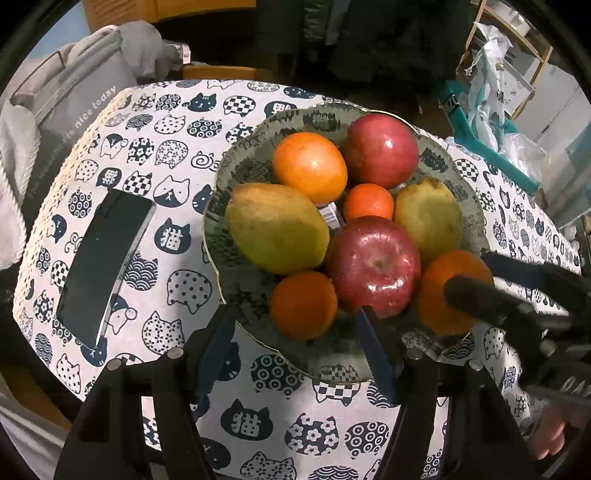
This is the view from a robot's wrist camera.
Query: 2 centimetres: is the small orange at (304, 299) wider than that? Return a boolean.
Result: true
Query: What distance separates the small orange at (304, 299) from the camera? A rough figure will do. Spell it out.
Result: thirteen centimetres
